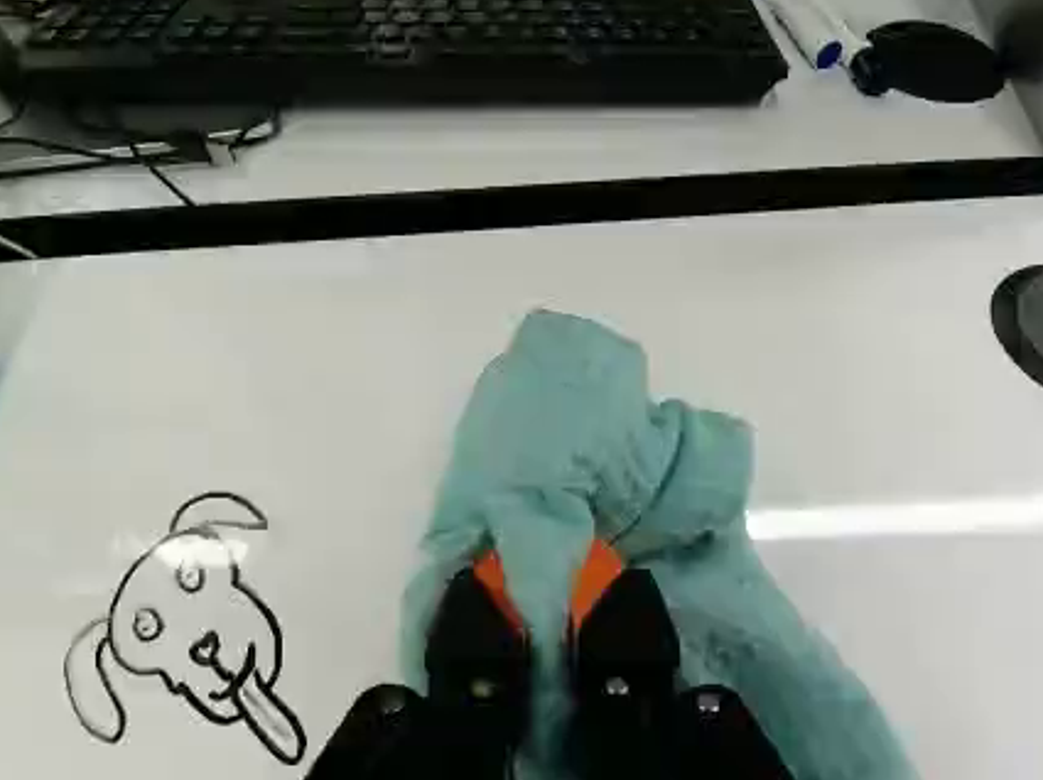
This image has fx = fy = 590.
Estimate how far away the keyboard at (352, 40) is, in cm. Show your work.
Actual size ≈ 42.4 cm
Endpoints: (25, 40), (771, 40)
Apparent size = 771 − 25 = 746 px
Depth = focal length × actual size / apparent size = 590 × 42.4 / 746 = 33.5 cm
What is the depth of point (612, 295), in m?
0.286
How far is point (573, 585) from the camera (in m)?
0.138
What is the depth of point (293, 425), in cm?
25.2
